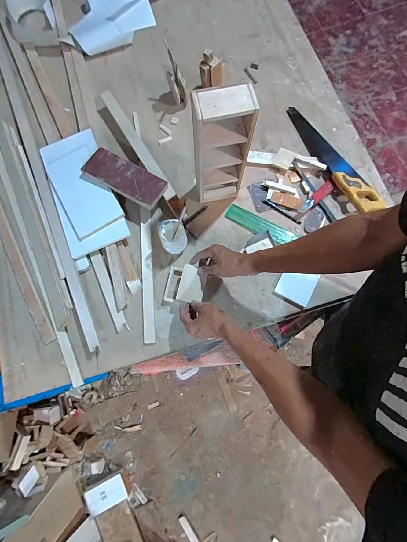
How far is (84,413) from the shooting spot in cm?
123.6

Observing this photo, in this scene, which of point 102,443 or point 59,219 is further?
point 102,443

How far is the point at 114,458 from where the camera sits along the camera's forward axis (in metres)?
1.210

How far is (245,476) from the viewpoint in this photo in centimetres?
116.8

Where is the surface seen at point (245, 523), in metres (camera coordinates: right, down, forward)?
(0.195, 1.175, 1.130)

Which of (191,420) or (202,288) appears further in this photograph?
(191,420)

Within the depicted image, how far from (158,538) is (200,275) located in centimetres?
136.6

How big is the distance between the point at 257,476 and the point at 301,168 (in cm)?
136.6

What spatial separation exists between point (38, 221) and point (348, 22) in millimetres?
2234

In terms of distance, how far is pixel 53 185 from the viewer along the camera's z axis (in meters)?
0.689

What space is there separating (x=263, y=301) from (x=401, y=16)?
2.218m

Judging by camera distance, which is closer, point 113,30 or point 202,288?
point 202,288

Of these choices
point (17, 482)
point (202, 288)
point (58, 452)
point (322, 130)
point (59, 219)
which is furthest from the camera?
point (58, 452)

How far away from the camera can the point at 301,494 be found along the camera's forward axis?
115.5cm

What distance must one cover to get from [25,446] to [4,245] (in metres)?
0.893

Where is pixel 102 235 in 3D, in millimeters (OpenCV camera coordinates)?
(-269, -95, 649)

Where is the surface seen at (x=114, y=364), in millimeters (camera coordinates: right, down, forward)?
(-219, 232, 599)

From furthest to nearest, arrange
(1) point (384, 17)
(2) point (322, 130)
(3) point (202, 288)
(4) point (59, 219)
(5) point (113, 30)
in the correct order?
1. (1) point (384, 17)
2. (5) point (113, 30)
3. (2) point (322, 130)
4. (4) point (59, 219)
5. (3) point (202, 288)

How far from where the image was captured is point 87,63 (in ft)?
2.680

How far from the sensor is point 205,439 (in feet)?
3.955

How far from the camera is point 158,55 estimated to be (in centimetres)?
83.7

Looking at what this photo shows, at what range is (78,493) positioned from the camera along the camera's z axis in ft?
3.946

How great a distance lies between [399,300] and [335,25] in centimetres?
216.6
